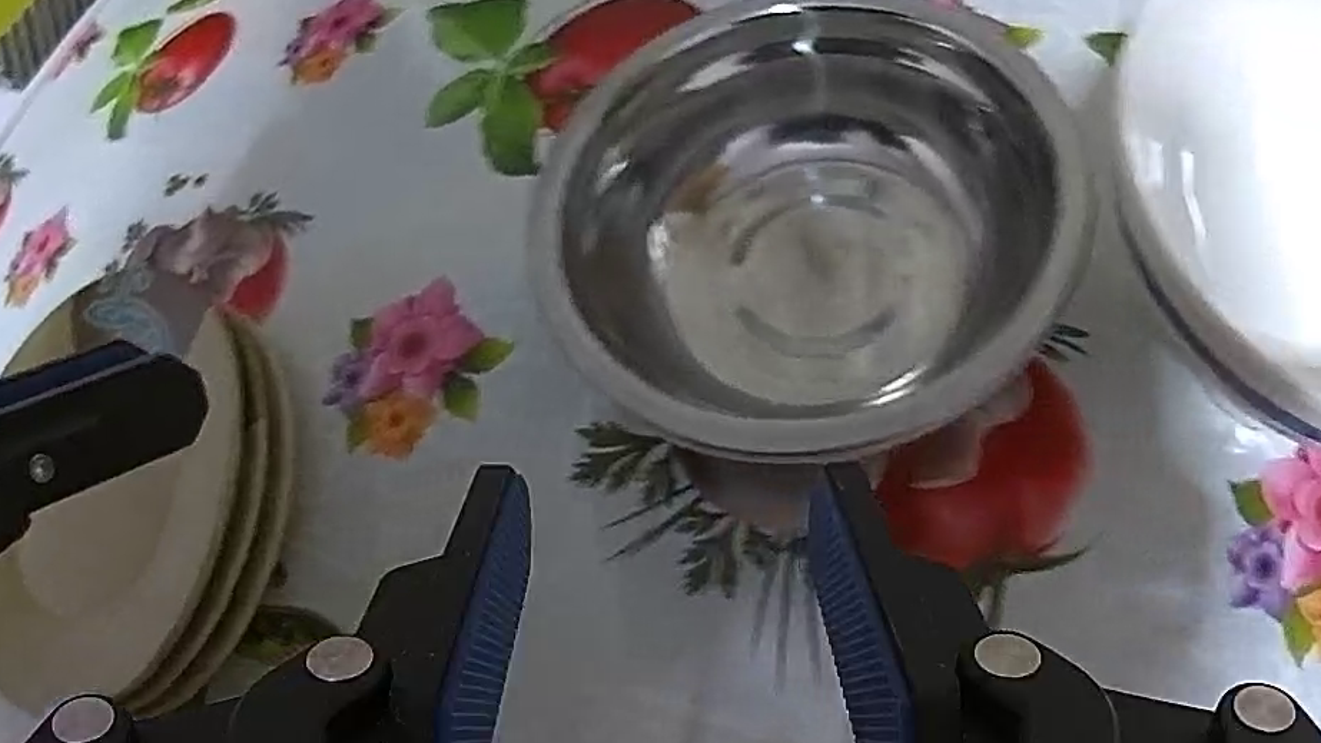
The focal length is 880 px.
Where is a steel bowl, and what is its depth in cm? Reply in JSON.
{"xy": [809, 226], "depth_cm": 23.2}
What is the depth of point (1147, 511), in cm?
16.7
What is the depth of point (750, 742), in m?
0.167
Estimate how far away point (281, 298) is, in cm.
27.5
